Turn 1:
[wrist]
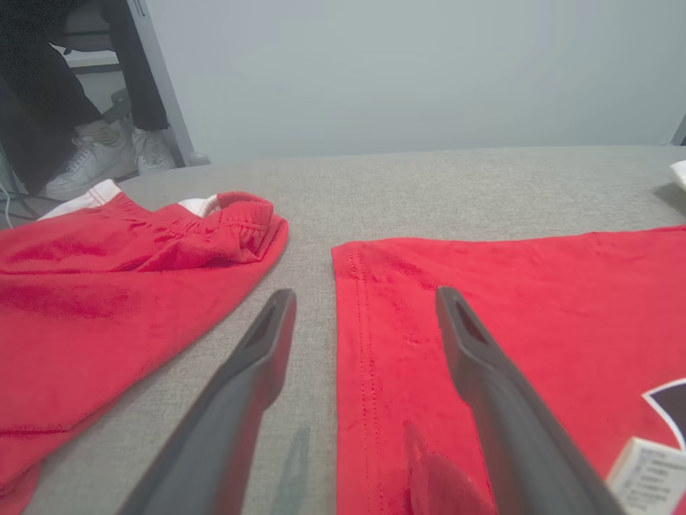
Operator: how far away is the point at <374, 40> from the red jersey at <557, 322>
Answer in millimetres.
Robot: around 533mm
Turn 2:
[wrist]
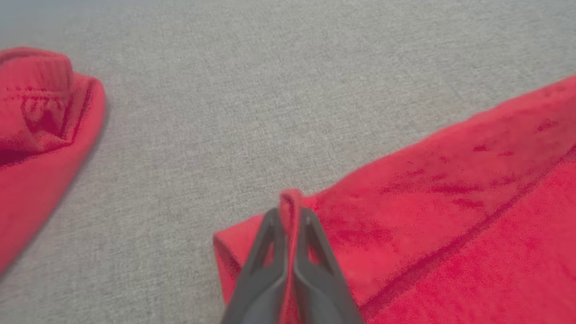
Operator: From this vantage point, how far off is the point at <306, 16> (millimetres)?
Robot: around 245mm
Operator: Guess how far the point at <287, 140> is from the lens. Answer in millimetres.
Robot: around 173mm
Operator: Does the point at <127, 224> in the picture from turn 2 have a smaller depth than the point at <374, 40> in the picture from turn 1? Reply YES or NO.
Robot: YES
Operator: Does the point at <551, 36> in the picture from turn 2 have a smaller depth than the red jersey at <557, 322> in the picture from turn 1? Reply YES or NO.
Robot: NO
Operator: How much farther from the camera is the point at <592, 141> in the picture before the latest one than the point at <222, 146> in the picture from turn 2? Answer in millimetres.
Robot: 472mm
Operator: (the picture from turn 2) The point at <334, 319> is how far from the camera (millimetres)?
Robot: around 67mm
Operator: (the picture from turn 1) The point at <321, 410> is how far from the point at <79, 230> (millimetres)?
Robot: around 179mm
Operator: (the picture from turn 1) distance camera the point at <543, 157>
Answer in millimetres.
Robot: around 351mm
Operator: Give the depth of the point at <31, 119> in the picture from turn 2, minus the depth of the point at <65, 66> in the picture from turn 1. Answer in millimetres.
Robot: -808mm
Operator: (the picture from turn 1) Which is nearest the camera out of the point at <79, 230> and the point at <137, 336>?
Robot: the point at <137, 336>
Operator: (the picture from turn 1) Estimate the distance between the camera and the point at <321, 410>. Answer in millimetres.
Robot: around 169mm
